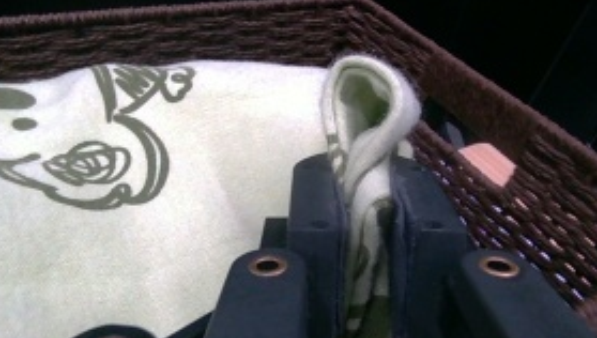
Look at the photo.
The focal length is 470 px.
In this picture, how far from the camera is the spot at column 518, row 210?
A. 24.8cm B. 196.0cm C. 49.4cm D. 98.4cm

A.

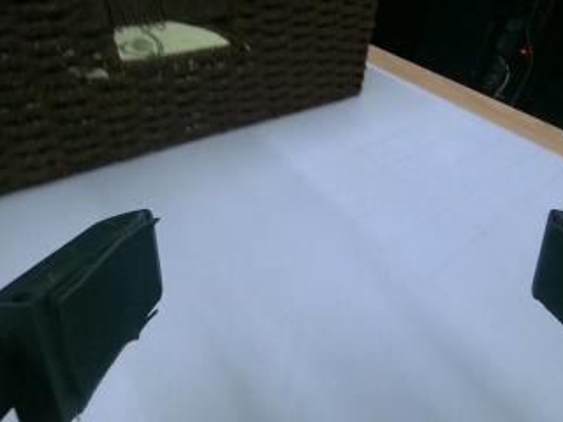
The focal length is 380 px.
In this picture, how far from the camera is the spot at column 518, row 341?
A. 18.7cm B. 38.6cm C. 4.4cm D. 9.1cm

A.

